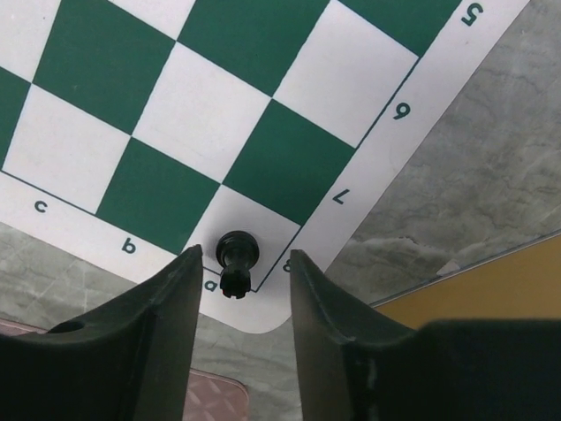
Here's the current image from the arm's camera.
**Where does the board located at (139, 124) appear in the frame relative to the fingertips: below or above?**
Above.

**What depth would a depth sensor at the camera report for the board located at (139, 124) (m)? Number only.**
0.138

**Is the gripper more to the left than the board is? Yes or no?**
No.

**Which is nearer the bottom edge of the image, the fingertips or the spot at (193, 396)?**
The spot at (193, 396).

